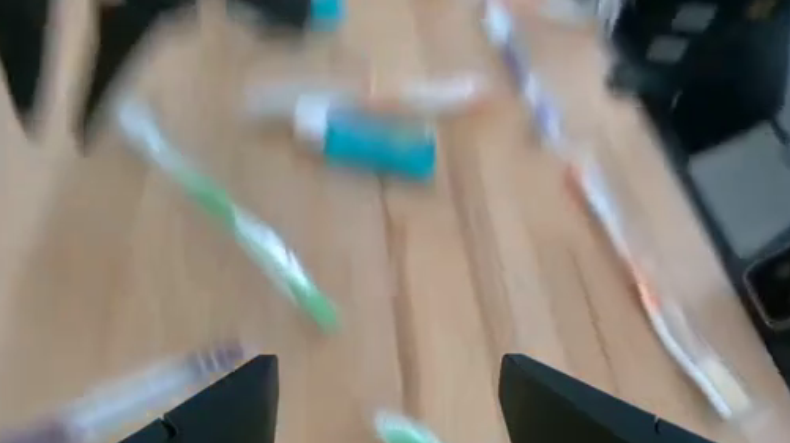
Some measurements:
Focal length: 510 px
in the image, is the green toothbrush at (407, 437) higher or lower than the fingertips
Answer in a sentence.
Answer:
In the image, the green toothbrush at (407, 437) appears lower than the fingertips.
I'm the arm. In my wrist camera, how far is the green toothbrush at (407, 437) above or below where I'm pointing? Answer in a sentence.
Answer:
In the tool frame, the up-or-down offset from the tool line to the green toothbrush at (407, 437) is 91 millimetres down.
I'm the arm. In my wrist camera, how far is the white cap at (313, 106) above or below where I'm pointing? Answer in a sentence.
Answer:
In the tool frame, the up-or-down offset from the tool line to the white cap at (313, 106) is 50 millimetres up.
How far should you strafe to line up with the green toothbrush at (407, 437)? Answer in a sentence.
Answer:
In the left-right direction, the green toothbrush at (407, 437) is displaced from the claw by 20 millimetres to the right.
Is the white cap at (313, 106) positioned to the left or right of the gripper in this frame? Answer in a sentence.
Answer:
For alignment with the white cap at (313, 106), the direction of travel is left.
